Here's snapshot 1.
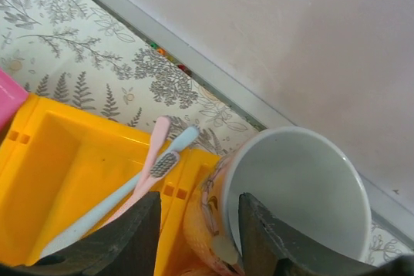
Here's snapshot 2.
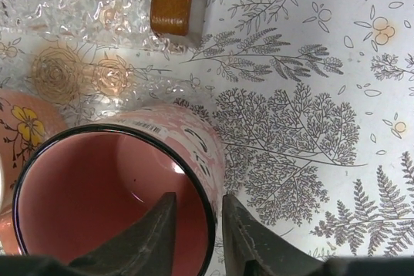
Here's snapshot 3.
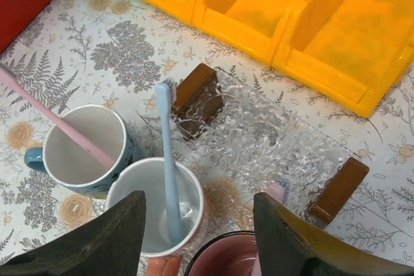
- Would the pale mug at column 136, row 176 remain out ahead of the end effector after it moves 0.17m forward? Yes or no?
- no
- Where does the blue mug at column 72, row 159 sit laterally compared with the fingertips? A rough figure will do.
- Approximately 0.13m left.
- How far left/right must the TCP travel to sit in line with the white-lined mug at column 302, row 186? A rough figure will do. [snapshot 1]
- About 0.06m right.
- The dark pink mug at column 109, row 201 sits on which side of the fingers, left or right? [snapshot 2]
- Left, no doubt.
